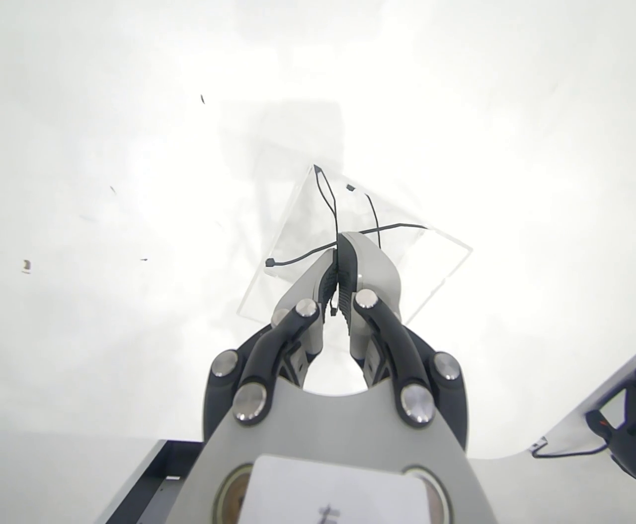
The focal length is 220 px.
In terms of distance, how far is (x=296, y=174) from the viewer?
0.130 metres

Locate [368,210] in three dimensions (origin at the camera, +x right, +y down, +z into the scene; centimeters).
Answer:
(2.0, -2.2, 14.2)

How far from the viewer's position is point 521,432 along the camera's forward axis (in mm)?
275

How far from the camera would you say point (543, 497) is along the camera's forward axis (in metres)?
2.010

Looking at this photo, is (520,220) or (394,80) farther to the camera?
(520,220)

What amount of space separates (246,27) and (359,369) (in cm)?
25.3

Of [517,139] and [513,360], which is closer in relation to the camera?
[517,139]

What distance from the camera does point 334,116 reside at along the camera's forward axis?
0.118 meters

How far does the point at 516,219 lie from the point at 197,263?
22.0 cm

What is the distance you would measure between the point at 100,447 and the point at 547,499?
352.8 cm

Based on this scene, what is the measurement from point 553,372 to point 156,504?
76.4 centimetres

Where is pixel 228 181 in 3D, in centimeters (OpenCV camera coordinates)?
(-6.4, -3.7, 13.0)

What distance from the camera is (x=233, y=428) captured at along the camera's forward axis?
5.3 cm

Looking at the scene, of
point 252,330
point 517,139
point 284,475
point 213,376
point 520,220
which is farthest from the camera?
point 252,330

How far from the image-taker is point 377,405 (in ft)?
0.187

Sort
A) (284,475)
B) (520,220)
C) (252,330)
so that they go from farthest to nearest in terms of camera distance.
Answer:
(252,330) → (520,220) → (284,475)

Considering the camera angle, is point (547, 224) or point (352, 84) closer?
point (352, 84)

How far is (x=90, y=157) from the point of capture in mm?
121

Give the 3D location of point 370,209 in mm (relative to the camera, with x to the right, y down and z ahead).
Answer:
(22, -23, 142)

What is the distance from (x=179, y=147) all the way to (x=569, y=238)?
258 millimetres

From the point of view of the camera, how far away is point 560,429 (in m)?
1.514

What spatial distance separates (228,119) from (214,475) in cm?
13.7

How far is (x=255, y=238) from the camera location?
147mm
